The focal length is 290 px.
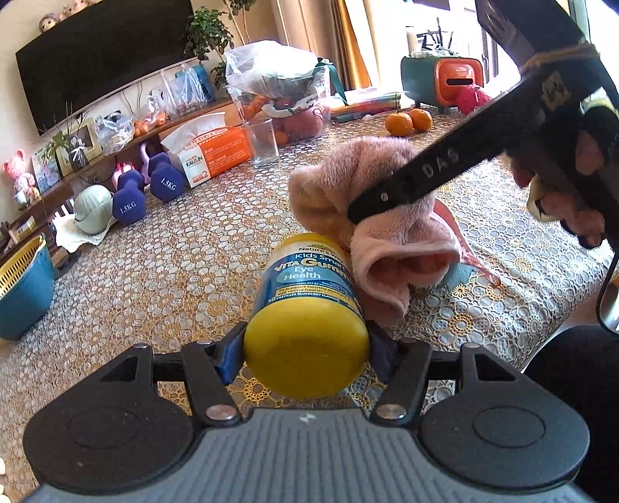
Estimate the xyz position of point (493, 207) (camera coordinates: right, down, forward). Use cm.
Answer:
(21.9, -6.0, 28.5)

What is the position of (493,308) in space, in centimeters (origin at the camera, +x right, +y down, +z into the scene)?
(14.6, 3.9, 19.1)

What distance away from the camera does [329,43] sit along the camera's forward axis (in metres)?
1.38

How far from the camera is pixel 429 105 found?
0.66 m

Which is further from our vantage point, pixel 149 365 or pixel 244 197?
pixel 244 197

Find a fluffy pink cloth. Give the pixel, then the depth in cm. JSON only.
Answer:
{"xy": [373, 220], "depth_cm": 17.5}

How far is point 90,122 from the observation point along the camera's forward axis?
1.31 m

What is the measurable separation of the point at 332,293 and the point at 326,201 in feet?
0.30

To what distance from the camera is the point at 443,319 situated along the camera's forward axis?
0.647 ft

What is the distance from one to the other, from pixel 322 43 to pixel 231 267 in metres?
1.72

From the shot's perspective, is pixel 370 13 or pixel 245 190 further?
pixel 370 13

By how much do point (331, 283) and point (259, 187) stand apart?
1.084ft

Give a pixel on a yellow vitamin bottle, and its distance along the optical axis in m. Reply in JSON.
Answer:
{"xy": [308, 310], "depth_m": 0.114}

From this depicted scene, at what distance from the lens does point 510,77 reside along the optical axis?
73.97 inches

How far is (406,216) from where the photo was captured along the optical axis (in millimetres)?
164

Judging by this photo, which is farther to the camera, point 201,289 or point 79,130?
point 79,130

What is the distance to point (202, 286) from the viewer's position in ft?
0.91

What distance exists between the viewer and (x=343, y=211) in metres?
0.20

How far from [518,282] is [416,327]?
10.8 centimetres
